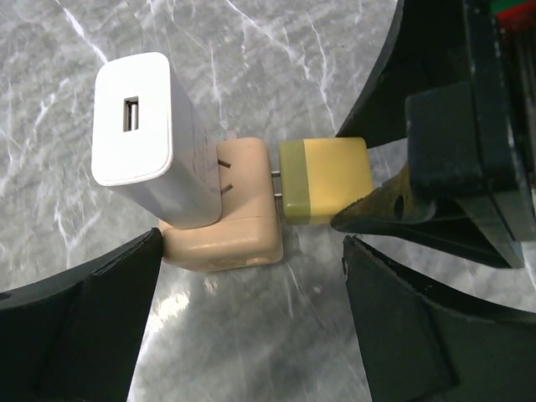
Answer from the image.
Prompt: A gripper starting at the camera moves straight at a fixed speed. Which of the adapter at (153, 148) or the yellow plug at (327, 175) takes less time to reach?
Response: the adapter

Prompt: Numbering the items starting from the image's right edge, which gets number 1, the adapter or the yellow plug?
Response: the yellow plug

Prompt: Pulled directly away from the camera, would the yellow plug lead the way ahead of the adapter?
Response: yes

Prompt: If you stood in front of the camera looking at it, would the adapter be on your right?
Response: yes

